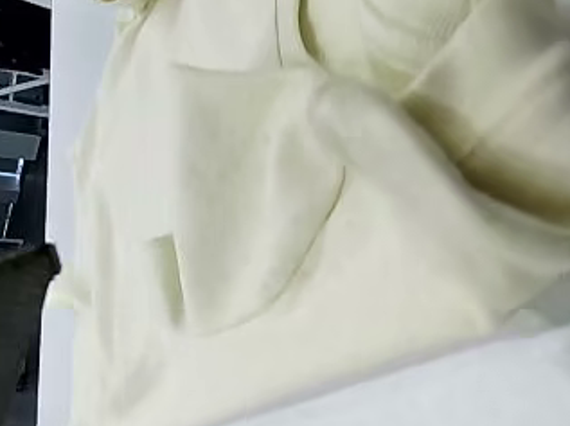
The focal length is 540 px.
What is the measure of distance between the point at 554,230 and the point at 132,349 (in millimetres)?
296

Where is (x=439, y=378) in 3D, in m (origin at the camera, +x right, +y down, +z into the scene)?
(0.036, 0.039, 0.121)

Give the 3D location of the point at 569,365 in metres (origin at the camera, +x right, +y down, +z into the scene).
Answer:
(0.052, 0.028, 0.093)

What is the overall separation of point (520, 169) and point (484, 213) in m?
0.01

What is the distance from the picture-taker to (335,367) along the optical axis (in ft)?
0.49

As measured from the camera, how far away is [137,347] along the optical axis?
31.8 centimetres

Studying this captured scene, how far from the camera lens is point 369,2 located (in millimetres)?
140

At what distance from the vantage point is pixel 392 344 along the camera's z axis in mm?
127

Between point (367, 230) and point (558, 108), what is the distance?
6.6 centimetres

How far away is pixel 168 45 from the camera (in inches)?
13.11

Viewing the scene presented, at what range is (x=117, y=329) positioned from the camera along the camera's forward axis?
357 mm

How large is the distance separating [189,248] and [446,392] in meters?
0.12

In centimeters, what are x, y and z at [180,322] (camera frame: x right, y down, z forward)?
(-4.8, 5.1, 25.8)

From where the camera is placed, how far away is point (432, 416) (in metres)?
0.12

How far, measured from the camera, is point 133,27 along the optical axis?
0.40m

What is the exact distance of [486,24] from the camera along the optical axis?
0.298ft

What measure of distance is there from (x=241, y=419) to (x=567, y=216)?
16.4cm
